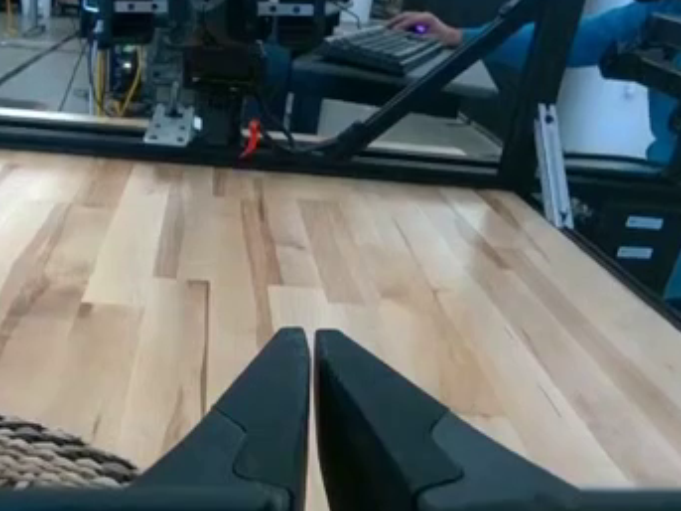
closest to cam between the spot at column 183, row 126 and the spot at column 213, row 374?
the spot at column 213, row 374
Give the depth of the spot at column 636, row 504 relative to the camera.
~3.8 centimeters
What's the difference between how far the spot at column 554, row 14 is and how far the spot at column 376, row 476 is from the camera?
~64.4 centimeters
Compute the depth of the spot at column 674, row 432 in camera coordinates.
~35.1 centimeters
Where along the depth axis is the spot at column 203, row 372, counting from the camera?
~31.5 centimeters
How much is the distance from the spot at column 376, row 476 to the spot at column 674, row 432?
~33.0 centimeters
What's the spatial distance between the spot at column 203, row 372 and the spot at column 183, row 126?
~34.2 centimeters
